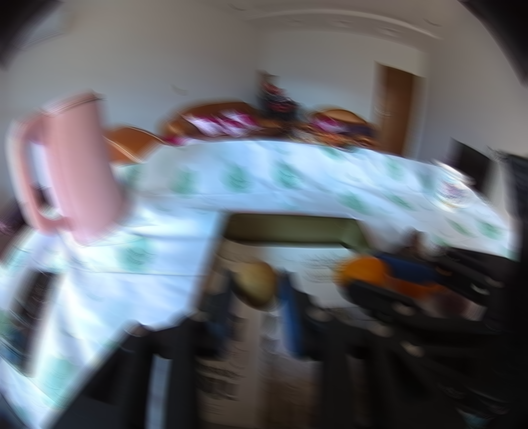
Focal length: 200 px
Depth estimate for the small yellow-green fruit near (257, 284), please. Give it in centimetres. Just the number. 10.4
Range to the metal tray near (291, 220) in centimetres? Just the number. 21.6
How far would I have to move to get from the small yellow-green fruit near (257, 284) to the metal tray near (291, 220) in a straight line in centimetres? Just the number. 12.3
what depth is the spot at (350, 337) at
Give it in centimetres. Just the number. 6.6
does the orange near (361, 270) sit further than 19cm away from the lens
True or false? False.
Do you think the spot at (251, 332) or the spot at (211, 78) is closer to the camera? spot at (251, 332)
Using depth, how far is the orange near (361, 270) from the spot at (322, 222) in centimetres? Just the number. 9.8
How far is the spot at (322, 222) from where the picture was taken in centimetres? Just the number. 21.4
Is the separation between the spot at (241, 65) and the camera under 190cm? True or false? False.
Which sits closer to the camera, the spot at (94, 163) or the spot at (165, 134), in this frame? spot at (94, 163)
